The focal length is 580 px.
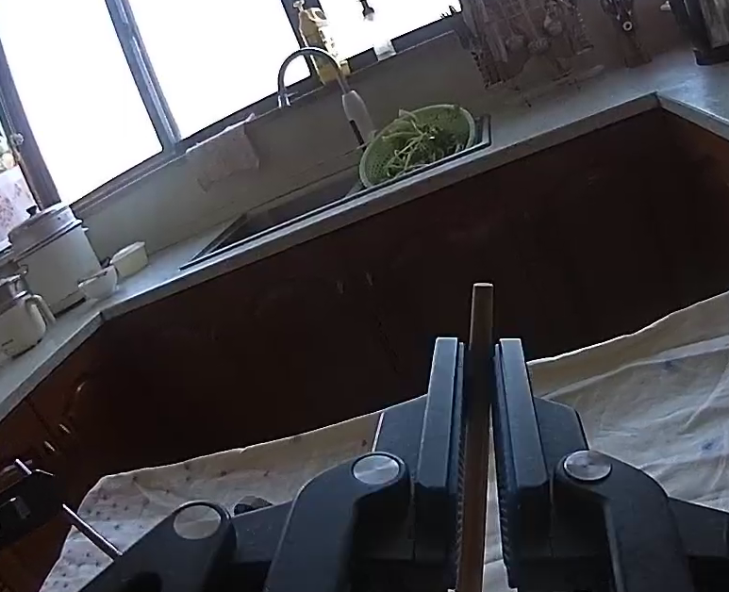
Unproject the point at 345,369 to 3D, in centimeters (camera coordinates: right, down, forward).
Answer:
(-4.6, 17.0, 135.1)

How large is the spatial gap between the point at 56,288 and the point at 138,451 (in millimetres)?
573

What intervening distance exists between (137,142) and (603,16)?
5.493 feet

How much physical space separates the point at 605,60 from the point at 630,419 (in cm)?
123.1

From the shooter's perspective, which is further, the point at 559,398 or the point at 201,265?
the point at 201,265

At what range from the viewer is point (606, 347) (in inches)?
16.80

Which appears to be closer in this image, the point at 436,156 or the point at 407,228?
the point at 407,228

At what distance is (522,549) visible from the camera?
0.233 feet

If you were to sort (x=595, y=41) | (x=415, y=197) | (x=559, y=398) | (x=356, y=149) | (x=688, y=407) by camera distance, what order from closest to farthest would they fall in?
(x=688, y=407) < (x=559, y=398) < (x=415, y=197) < (x=595, y=41) < (x=356, y=149)

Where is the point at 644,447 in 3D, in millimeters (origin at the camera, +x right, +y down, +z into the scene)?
(179, 106, 345)

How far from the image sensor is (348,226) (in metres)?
1.201

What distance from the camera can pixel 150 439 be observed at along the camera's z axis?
147.5cm

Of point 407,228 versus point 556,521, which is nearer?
point 556,521

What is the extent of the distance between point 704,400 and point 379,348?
38.79 inches

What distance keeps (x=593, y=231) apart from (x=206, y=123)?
143.0cm

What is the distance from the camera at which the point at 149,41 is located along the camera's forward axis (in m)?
1.885

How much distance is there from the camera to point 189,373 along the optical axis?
146.0cm

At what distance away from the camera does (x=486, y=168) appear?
1.091 m

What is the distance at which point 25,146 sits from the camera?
82.24 inches

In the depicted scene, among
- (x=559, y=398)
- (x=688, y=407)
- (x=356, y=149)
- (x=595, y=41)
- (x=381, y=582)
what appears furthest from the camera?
(x=356, y=149)

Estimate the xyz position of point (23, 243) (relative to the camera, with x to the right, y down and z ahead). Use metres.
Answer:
(-1.106, -0.119, 1.631)

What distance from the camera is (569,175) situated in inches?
41.92

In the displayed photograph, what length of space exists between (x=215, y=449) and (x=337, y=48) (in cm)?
120.0
